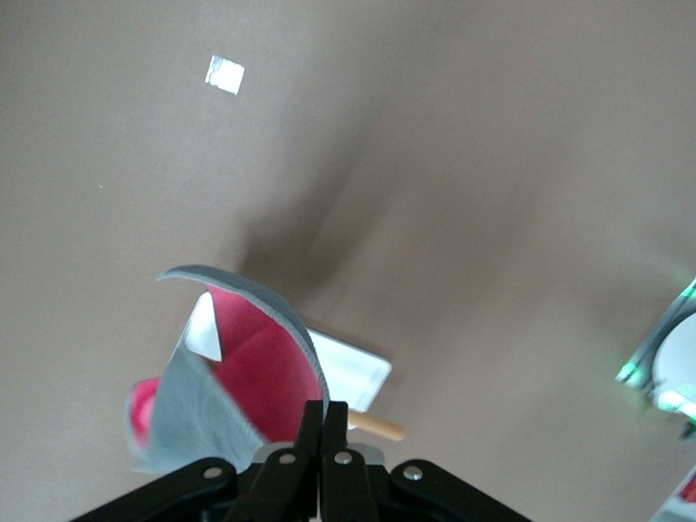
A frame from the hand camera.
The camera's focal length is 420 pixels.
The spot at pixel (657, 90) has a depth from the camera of 48.3cm.
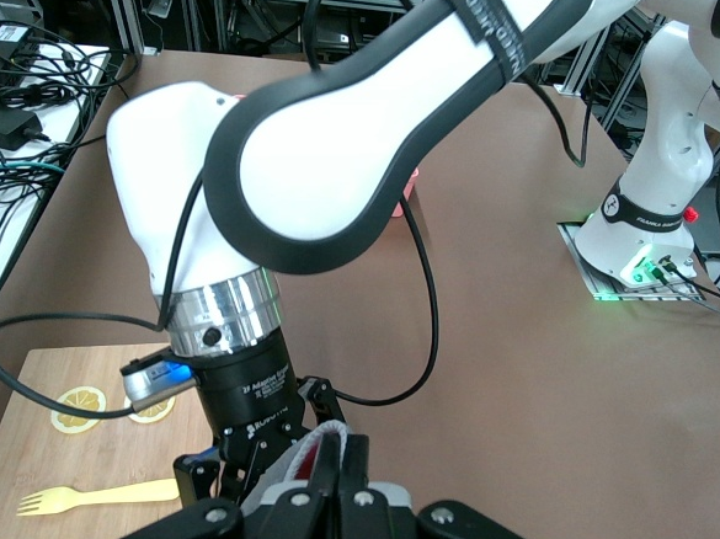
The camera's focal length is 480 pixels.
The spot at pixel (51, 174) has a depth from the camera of 88.4cm.
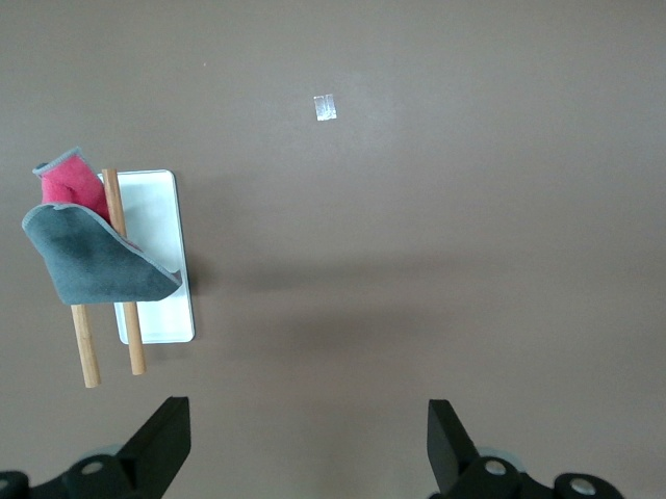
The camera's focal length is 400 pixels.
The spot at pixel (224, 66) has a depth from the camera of 51.3cm.
